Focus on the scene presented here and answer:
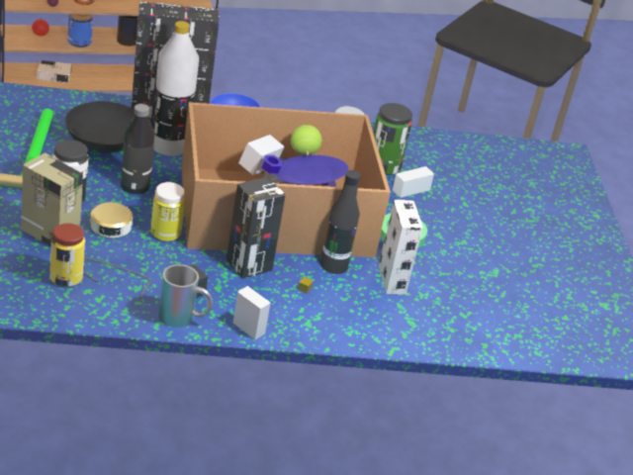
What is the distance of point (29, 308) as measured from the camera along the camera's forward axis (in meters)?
2.412

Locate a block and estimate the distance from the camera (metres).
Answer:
[412,181], 2.901 metres

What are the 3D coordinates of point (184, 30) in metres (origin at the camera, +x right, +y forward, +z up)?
(-0.285, 2.746, 0.447)

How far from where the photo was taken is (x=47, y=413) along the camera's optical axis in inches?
128.82

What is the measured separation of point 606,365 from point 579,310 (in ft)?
0.557

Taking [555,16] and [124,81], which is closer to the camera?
[124,81]

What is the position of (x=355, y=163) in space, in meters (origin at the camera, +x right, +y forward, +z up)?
(0.089, 2.910, 0.168)

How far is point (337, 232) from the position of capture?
2.582 m

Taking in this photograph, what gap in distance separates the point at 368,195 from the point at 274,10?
2835 millimetres

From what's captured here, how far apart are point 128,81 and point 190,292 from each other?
7.826 ft

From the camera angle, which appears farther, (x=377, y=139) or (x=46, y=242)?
(x=377, y=139)

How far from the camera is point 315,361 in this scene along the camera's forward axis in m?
2.449

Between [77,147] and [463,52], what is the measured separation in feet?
6.446

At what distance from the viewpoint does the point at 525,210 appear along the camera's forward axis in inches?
116.15

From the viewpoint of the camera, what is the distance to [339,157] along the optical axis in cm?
290.0

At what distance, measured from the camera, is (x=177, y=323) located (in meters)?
2.426

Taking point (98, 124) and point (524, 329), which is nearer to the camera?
point (524, 329)

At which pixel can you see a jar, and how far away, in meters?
(67,254), 2.425 meters

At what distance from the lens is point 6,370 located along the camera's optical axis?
11.061ft
